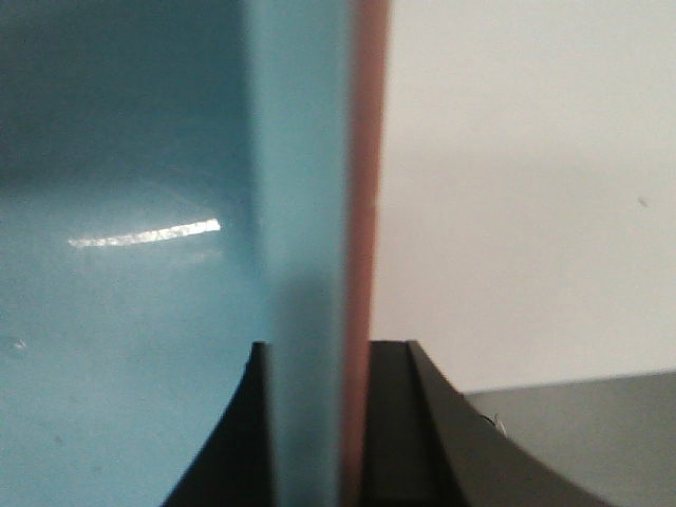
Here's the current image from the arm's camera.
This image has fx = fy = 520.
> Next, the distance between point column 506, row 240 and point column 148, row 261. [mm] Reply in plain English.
The estimated distance from point column 148, row 261 to point column 506, row 240 is 173 millimeters.
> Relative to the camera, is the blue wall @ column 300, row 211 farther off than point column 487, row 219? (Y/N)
N
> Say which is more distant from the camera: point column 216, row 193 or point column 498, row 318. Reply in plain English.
Of point column 216, row 193 and point column 498, row 318, the one farther from the camera is point column 498, row 318.
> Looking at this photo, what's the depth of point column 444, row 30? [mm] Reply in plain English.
The distance from the camera to point column 444, row 30 is 255 millimeters.
